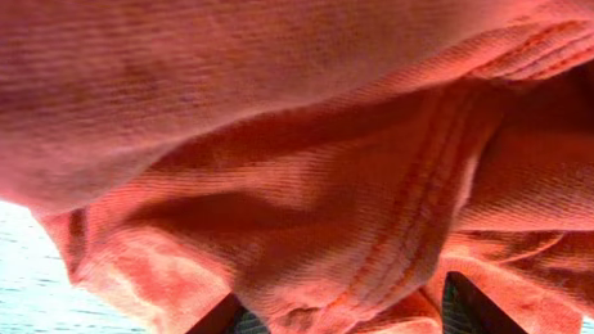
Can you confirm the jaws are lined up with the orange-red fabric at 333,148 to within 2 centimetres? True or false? false
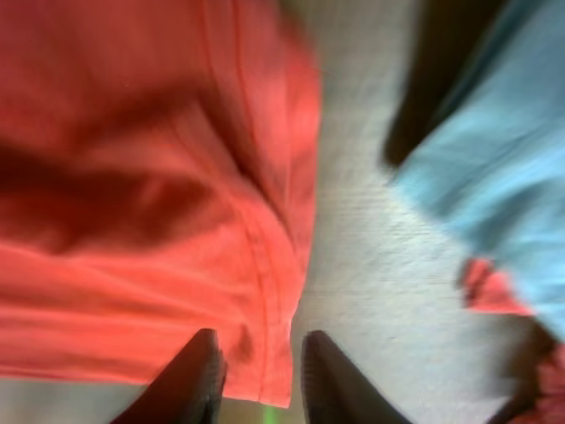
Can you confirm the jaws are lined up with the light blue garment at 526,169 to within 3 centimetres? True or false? false
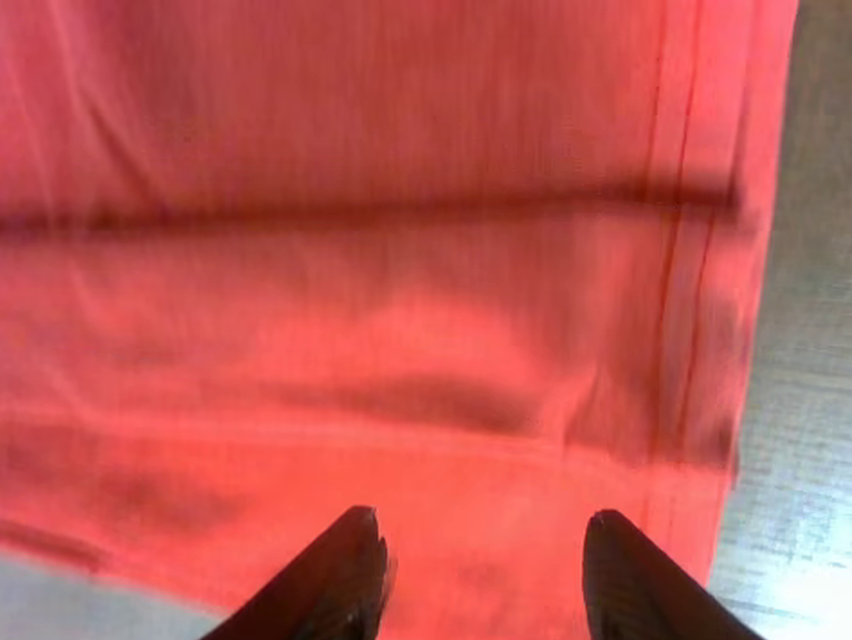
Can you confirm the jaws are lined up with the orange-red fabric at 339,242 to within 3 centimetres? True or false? false
